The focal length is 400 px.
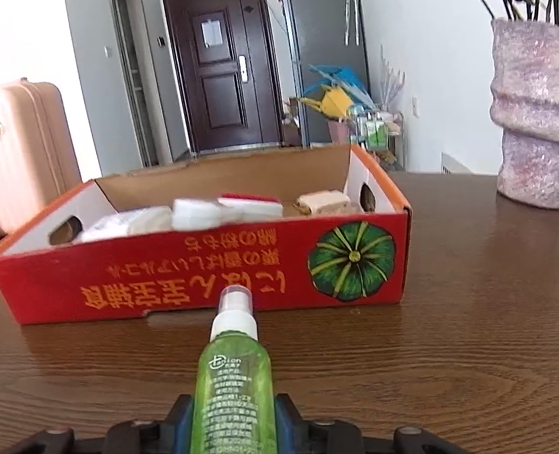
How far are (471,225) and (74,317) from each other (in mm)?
397

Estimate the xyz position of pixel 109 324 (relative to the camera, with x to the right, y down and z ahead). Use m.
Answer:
(-0.132, 0.072, 0.281)

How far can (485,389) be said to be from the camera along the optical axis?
0.618 feet

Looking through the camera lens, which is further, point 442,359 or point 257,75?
point 257,75

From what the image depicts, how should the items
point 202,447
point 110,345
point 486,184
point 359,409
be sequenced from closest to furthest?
1. point 202,447
2. point 359,409
3. point 110,345
4. point 486,184

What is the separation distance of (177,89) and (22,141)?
14.548 ft

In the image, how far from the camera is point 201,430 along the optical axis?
0.108 m

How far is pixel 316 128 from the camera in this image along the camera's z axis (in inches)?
116.56

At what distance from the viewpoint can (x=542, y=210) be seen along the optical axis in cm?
43.5

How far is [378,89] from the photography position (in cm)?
249.3

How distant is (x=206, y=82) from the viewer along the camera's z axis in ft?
14.805

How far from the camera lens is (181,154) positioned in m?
4.638

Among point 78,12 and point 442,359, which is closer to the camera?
point 442,359

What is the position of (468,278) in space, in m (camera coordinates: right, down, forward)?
(0.156, 0.035, 0.299)

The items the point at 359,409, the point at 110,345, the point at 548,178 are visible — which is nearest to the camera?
the point at 359,409

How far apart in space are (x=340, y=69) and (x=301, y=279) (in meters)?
2.491

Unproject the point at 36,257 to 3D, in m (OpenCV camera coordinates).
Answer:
(-0.180, 0.016, 0.257)

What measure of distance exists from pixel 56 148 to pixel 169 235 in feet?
1.371

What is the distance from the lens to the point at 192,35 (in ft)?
14.059

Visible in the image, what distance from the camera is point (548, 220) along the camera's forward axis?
16.12 inches

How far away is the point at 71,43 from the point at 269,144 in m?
2.802

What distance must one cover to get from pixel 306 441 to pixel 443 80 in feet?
4.950

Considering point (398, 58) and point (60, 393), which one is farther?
point (398, 58)
